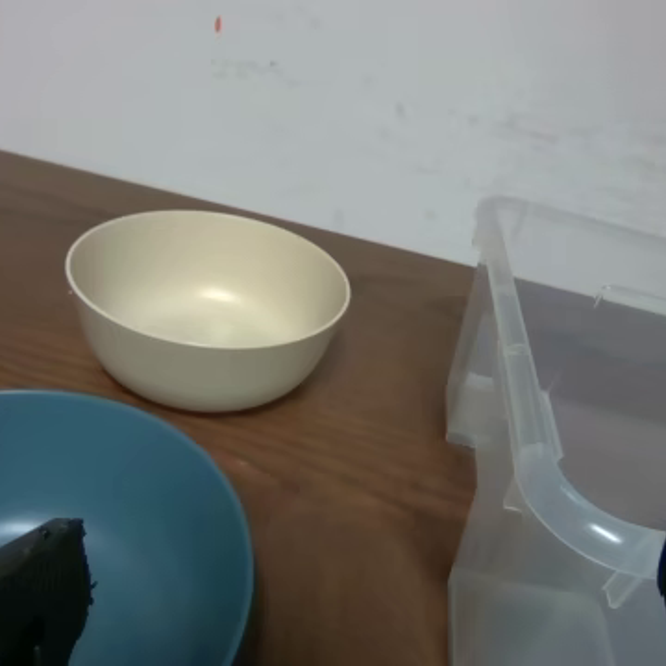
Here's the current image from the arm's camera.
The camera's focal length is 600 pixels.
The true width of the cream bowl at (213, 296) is 0.148 metres.
